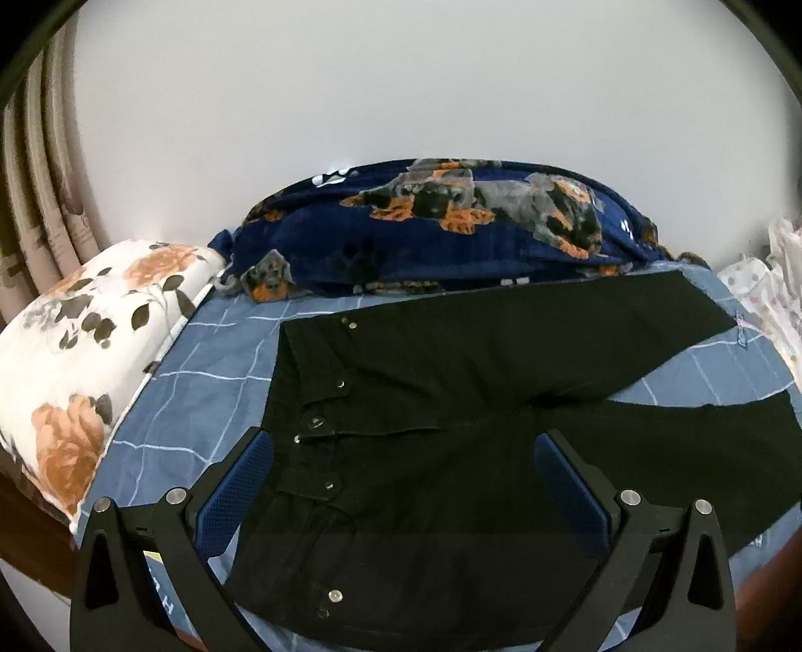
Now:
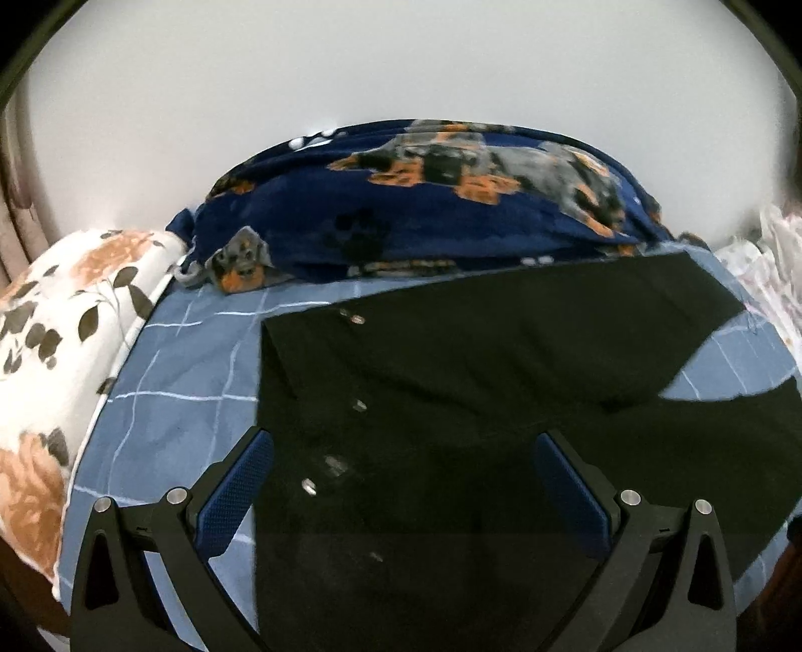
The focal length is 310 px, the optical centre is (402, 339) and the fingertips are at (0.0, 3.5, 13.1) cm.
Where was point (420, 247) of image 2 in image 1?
[409, 271]
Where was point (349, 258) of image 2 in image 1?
[354, 279]
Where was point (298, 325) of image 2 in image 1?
[309, 329]
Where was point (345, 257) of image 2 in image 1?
[350, 278]
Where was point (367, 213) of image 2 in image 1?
[368, 243]
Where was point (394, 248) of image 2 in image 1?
[389, 271]
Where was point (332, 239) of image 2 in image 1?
[341, 263]
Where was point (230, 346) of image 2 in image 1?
[256, 342]
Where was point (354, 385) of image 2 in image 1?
[349, 381]
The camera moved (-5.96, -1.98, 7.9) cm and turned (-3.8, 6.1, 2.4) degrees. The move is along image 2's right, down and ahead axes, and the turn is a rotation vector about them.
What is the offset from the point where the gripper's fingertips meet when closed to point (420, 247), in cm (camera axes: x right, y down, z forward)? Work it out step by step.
Match in image 1: (409, 271)
Lens distortion: small
With the camera's turn undone = (409, 271) rotated by (3.8, -6.1, -2.4) degrees = (372, 249)
Shift in x = 372 − 420 = -48 px
Pixels from centre = 372 − 402 = -30 px
Depth = (focal length × move right − pixels from centre × move ahead) ÷ shift = (310 × (-5.96) − (-30) × 7.9) ÷ (-48) = (-1847.6 − (-237)) ÷ (-48) = -1610.6 ÷ (-48) = 33.6 cm
Right of the camera ≈ 2.0 cm
Down from the camera ≈ -10.3 cm
Offset = (right, down, depth) − fingertips = (2.0, -10.3, 33.6) − (0.0, 3.5, 13.1) = (2.0, -13.8, 20.5) cm
Is that point where the fingertips would close? no
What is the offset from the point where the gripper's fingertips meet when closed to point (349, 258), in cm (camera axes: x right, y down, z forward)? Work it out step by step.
Match in image 1: (354, 279)
Lens distortion: small
With the camera's turn undone = (354, 279) rotated by (3.8, -6.1, -2.4) degrees = (315, 259)
Shift in x = 315 − 349 = -34 px
Pixels from centre = 315 − 402 = -87 px
Depth = (focal length × move right − pixels from centre × move ahead) ÷ shift = (310 × (-5.96) − (-87) × 7.9) ÷ (-34) = (-1847.6 − (-687.3)) ÷ (-34) = -1160.3 ÷ (-34) = 34.1 cm
Right of the camera ≈ -6.0 cm
Down from the camera ≈ -9.2 cm
Offset = (right, down, depth) − fingertips = (-6.0, -9.2, 34.1) − (0.0, 3.5, 13.1) = (-6.0, -12.7, 21.0) cm
Is that point where the fingertips would close? no
